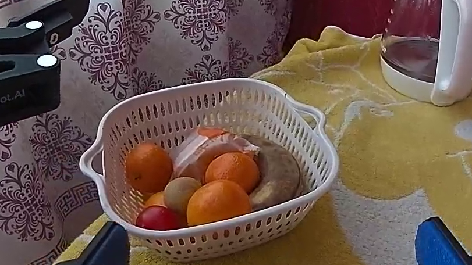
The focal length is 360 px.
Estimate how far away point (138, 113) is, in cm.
30.5
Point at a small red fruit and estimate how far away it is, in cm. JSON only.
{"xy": [159, 218], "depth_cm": 21.8}
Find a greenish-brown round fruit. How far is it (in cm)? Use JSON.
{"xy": [183, 191], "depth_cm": 23.1}
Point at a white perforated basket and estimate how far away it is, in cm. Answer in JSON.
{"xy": [212, 165], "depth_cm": 25.4}
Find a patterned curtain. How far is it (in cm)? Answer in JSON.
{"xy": [171, 11], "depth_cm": 63.2}
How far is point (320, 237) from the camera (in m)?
0.27
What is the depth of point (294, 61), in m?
0.48
